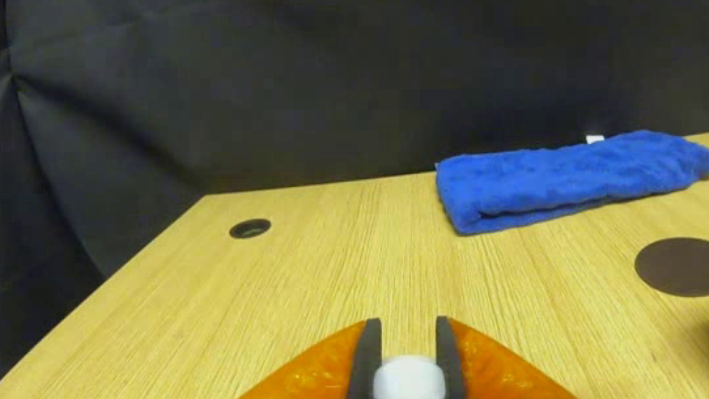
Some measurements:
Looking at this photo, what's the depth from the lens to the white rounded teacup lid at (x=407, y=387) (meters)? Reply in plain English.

From the viewpoint of this photo, the white rounded teacup lid at (x=407, y=387) is 0.109m away.

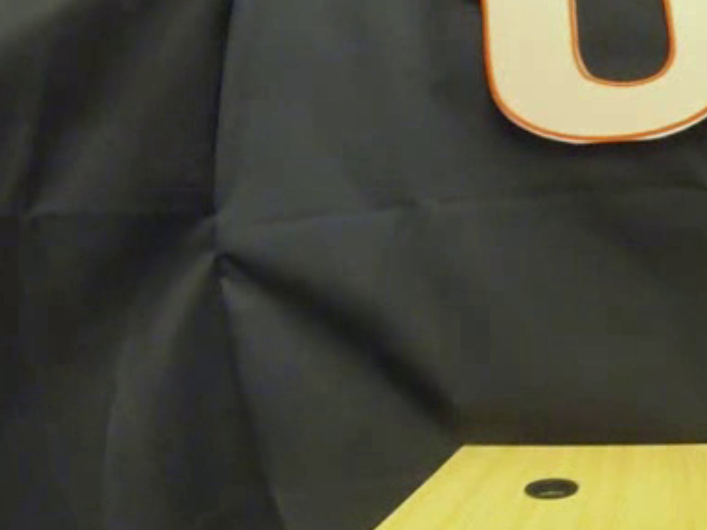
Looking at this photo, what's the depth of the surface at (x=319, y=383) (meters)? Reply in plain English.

From the viewpoint of this photo, the surface at (x=319, y=383) is 0.716m away.

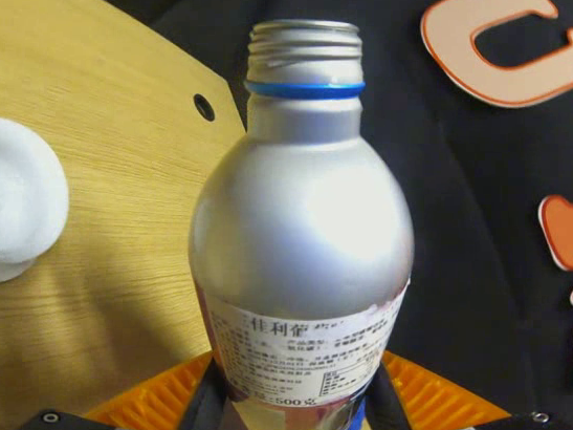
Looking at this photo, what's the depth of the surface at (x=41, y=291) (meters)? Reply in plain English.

From the viewpoint of this photo, the surface at (x=41, y=291) is 0.192m away.

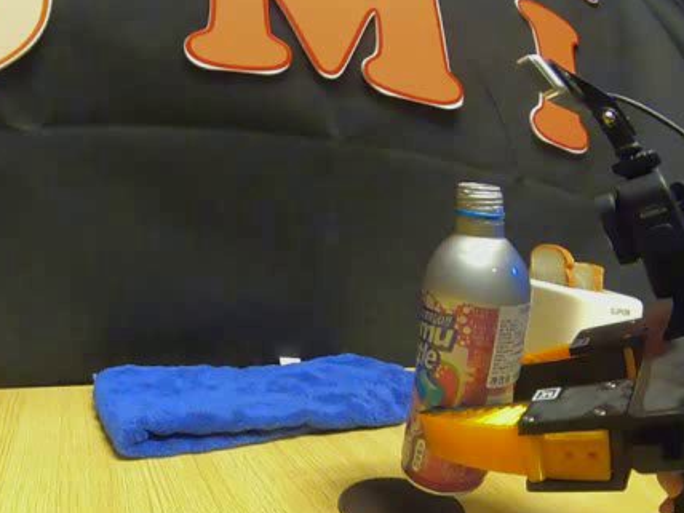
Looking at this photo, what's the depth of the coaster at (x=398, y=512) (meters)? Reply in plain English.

From the viewpoint of this photo, the coaster at (x=398, y=512) is 0.320m away.

